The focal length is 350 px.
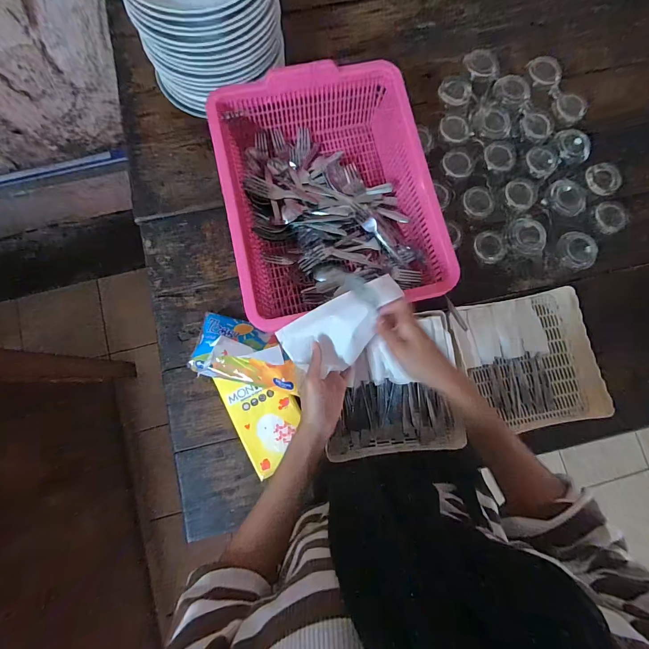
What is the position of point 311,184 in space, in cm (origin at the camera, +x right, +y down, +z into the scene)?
(-2.2, -23.7, 58.9)

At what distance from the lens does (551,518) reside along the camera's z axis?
318 millimetres

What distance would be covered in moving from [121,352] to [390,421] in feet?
3.60

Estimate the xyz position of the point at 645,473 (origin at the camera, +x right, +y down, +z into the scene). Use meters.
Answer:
(1.101, 0.510, 1.193)

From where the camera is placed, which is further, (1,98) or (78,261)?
(78,261)

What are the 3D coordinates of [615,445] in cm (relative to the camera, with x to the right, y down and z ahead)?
(99.8, 41.3, 119.3)

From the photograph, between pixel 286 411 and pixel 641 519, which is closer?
pixel 286 411

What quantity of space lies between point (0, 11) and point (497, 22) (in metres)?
1.05

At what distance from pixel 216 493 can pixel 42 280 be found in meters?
1.34

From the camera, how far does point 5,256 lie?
128.1cm

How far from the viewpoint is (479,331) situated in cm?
58.1

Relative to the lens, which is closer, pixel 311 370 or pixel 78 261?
pixel 311 370

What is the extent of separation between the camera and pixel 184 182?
64.7 centimetres

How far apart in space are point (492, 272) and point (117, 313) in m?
1.29

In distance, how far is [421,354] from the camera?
371 mm

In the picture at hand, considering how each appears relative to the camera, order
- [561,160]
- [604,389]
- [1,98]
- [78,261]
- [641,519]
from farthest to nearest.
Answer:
1. [78,261]
2. [641,519]
3. [1,98]
4. [561,160]
5. [604,389]

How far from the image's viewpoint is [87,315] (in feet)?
4.19

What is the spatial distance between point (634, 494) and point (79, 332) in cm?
203.4

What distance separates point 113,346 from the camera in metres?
1.31

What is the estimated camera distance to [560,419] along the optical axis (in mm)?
567

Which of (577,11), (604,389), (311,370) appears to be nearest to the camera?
(311,370)

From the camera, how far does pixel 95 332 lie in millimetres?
1286

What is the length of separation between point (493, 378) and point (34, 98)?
4.455 ft
